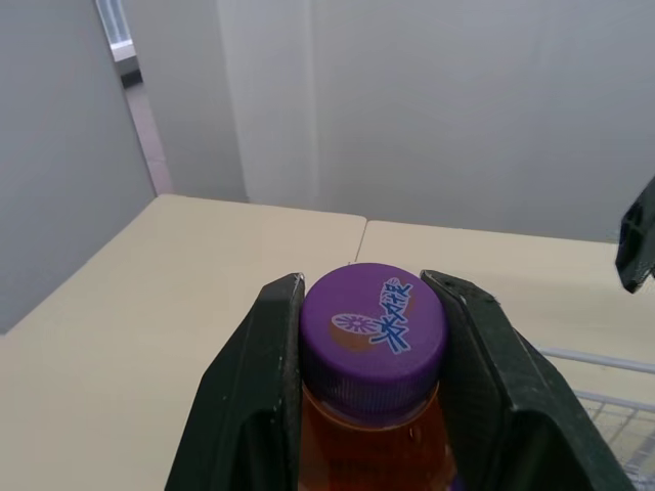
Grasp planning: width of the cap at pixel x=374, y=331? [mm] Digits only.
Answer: 27
